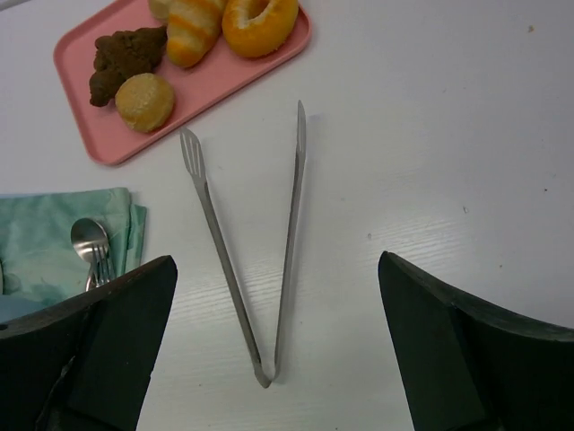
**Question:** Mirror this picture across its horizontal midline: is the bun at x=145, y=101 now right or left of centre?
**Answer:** Left

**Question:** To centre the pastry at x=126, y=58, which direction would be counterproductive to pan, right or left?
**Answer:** Right

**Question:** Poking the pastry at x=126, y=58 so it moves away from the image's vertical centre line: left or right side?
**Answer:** Right

